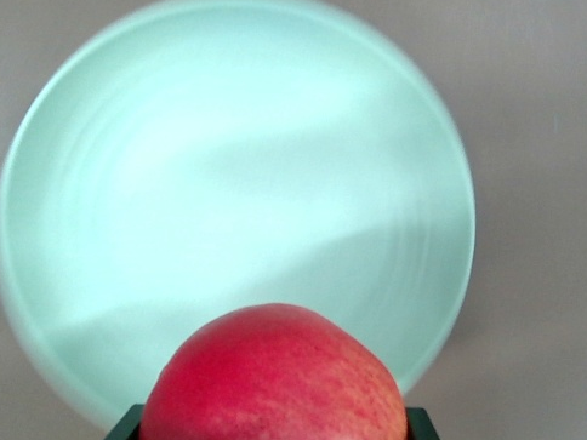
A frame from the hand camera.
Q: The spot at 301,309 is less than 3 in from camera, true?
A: Nope.
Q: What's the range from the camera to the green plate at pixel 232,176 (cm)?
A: 24.4 cm.
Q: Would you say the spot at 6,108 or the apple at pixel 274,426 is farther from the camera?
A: The spot at 6,108.
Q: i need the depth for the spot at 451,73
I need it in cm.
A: 25.0 cm.
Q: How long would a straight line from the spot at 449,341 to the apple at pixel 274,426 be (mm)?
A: 193 mm.
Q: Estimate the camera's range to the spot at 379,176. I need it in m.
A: 0.251 m.
